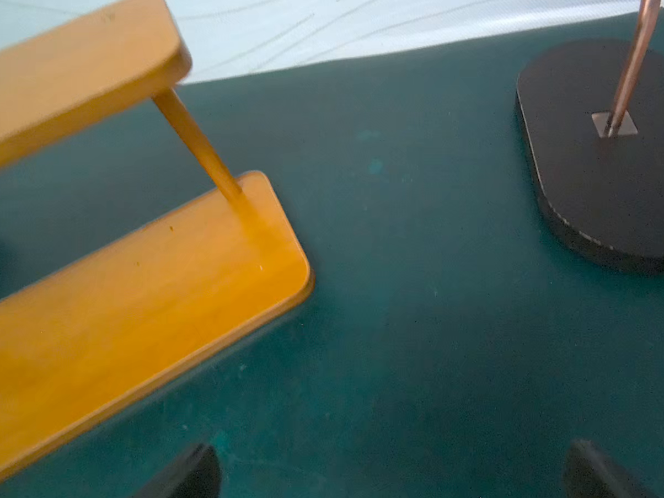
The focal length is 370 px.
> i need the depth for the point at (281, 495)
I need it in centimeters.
19.6 centimeters.
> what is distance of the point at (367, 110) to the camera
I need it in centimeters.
38.3 centimeters.
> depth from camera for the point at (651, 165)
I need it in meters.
0.228 meters.
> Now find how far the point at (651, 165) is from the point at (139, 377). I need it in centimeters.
36.1 centimeters.
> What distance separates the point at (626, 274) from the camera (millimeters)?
210 millimeters.
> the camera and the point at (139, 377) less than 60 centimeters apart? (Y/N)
Y.
